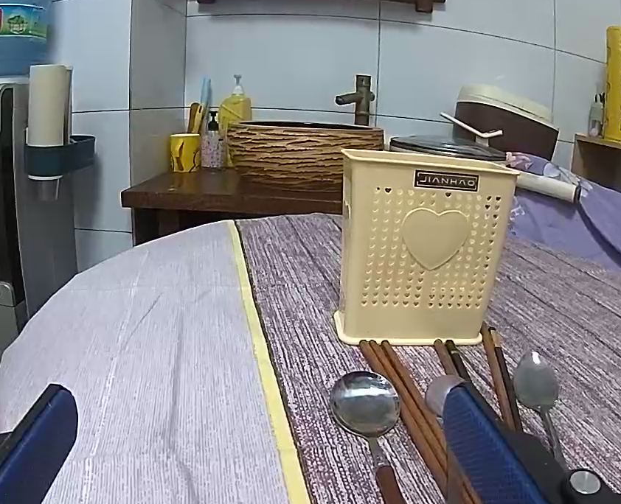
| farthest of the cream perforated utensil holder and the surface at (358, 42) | The surface at (358, 42) |
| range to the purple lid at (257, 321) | Not in this picture |
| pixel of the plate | Not in this picture |
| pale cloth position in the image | (148, 370) |
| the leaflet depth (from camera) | Not in frame |
